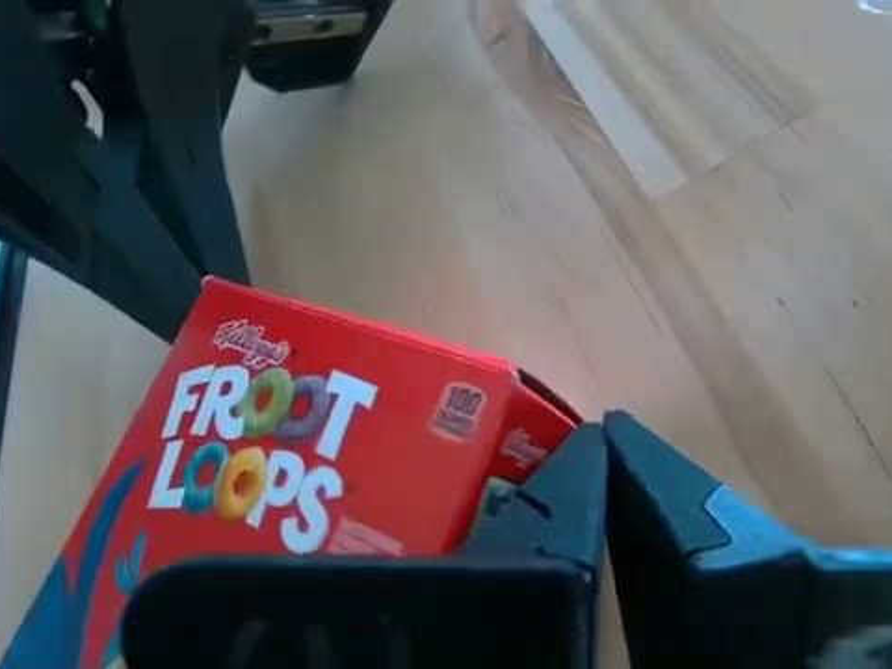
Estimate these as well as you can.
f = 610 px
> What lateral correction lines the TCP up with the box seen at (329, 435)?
left by 0.042 m
